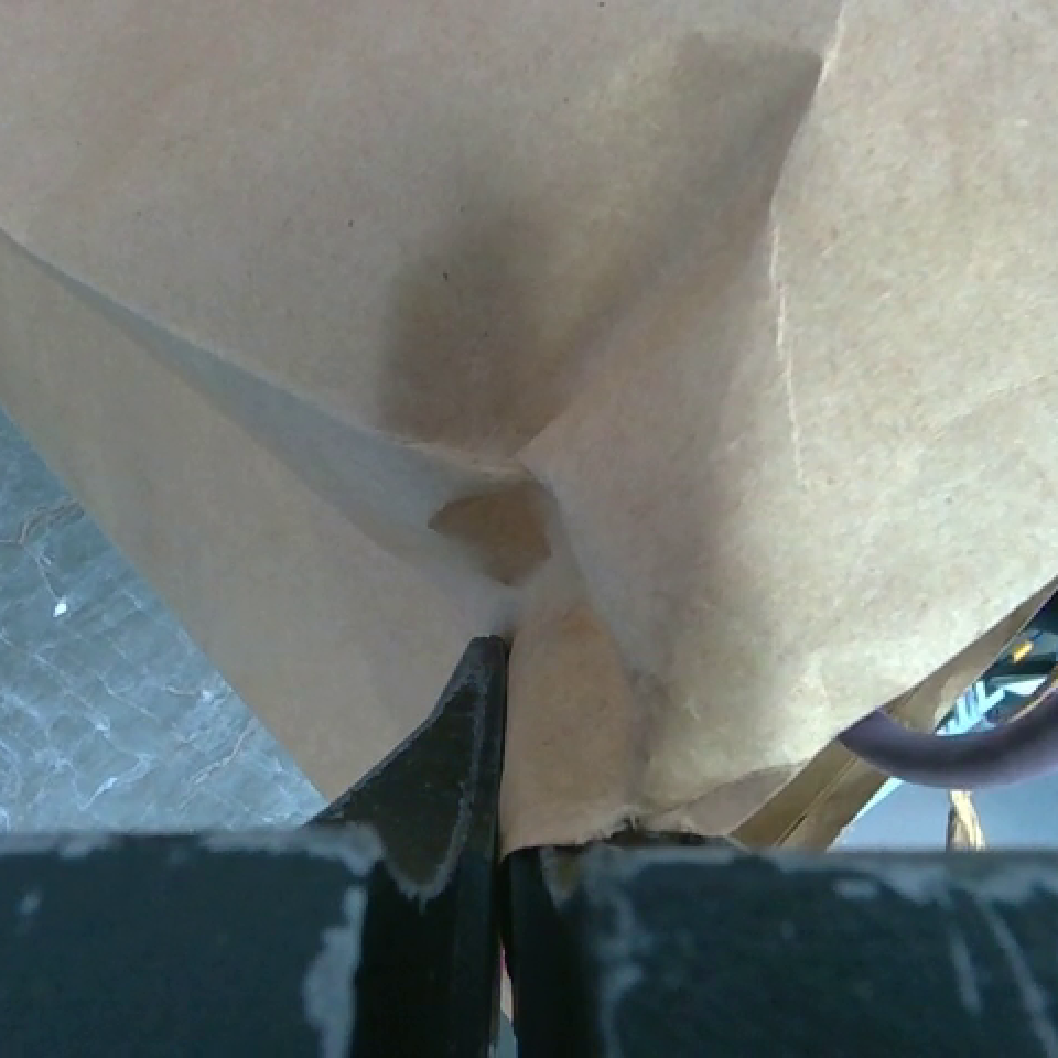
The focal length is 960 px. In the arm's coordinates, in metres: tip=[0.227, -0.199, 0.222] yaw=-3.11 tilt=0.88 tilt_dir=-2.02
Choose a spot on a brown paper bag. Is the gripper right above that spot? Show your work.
Brown paper bag: at (774, 358)
Going straight down, the gripper lands at: (215, 515)
Gap right in the image ≈ -0.013 m (as if seen from straight overhead; perspective puts the point's pixel right of the landing spot)
Gap up in the image ≈ 0.041 m
Image right, in the arm's axes = (cos(yaw), sin(yaw)) = (cos(-3.11), sin(-3.11)) = (-1.000, -0.032)
Image up, in the arm's axes = (-sin(yaw), cos(yaw)) = (0.032, -1.000)
Move = gap right × image right + gap up × image up = -0.013 × (-1.000, -0.032) + 0.041 × (0.032, -1.000) = (0.014, -0.041) m
New position = tip + move = (0.227, -0.199) + (0.014, -0.041) = (0.241, -0.240) m
Distance to move = √(0.014² + (-0.041)²) = 0.043 m
Lined up (within 0.02 m)? 0.043 ≥ 0.02, so no
